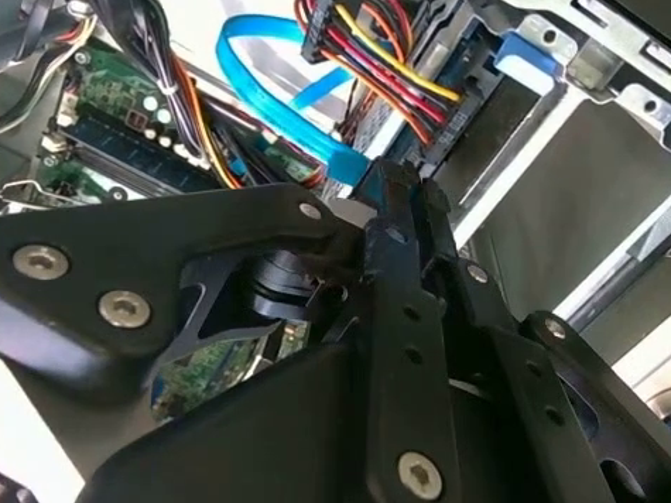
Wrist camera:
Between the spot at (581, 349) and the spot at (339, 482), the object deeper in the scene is the spot at (581, 349).
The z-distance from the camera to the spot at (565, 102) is 6 inches.
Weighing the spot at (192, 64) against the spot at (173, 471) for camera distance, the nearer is the spot at (173, 471).
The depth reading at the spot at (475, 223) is 7 inches.
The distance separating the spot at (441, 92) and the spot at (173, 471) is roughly 5 inches.
